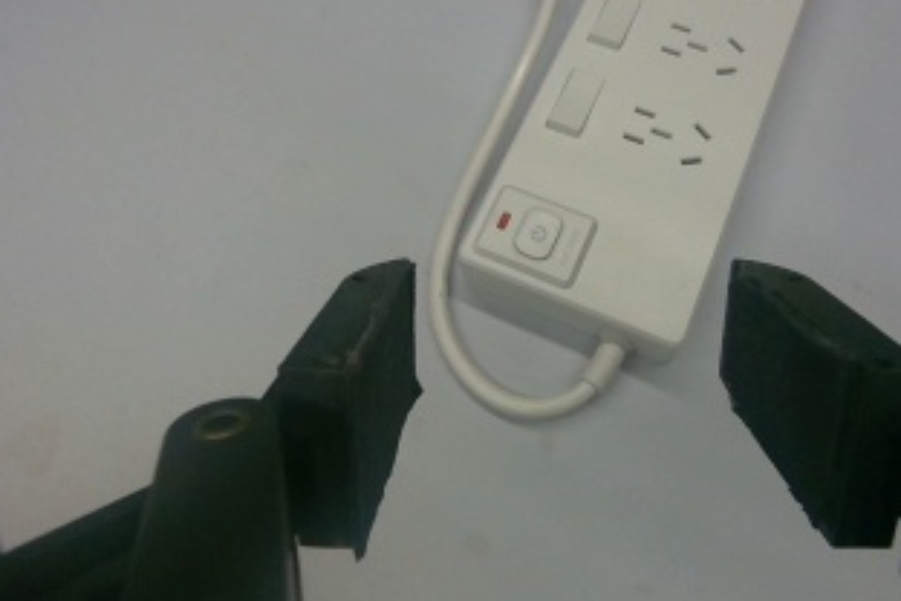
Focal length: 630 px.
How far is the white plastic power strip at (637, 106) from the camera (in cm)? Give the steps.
Actual size ≈ 8.4 cm
Opposite edges: (547, 74), (750, 147)
Apparent size = √((750 − 547)² + (147 − 74)²) = 216 px
Distance = focal length × actual size ÷ apparent size = 630 × 8.4 ÷ 216 = 24.5 cm
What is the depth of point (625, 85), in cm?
24.7
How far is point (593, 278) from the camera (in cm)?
22.1
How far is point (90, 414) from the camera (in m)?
0.234
